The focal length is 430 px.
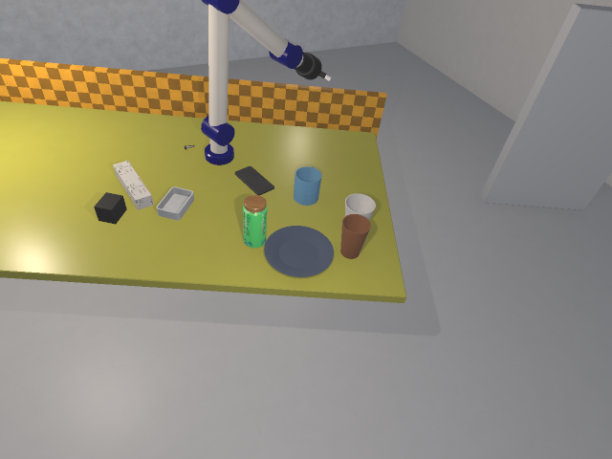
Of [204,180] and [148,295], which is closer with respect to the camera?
[204,180]

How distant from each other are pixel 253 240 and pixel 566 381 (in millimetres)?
1436

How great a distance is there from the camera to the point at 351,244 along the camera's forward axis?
1.162m

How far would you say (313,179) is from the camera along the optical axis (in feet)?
4.524

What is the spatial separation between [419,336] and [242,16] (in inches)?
54.49

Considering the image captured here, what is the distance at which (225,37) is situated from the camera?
1.212 m

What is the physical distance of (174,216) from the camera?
125.2cm

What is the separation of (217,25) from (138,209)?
0.575 metres

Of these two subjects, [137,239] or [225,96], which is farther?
[225,96]

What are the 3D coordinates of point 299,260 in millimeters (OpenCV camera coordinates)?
(-17, 86, 1186)

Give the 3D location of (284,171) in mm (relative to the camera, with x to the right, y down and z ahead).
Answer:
(-74, -200, 1476)

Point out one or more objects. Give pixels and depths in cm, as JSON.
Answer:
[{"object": "jar", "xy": [254, 221], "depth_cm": 113.0}, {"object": "mug", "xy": [307, 189], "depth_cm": 131.5}, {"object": "cup", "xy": [353, 239], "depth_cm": 114.5}, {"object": "box", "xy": [110, 207], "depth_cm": 119.5}]

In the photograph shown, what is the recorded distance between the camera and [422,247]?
219.8 cm

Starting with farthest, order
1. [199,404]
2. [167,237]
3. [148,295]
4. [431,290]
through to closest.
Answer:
[431,290]
[148,295]
[199,404]
[167,237]

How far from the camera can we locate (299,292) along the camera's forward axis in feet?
3.689

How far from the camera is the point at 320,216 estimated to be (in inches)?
52.30

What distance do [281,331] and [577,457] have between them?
3.800 ft

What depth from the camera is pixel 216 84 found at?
1292 millimetres
